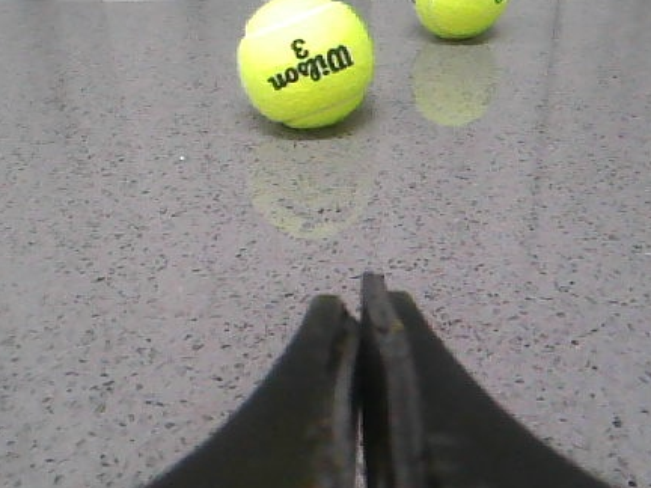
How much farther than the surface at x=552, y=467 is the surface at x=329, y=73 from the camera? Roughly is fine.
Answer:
28 cm.
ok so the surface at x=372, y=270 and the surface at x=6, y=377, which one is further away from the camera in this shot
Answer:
I'd go with the surface at x=372, y=270.
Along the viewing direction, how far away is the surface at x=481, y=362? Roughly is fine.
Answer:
Approximately 23 cm.
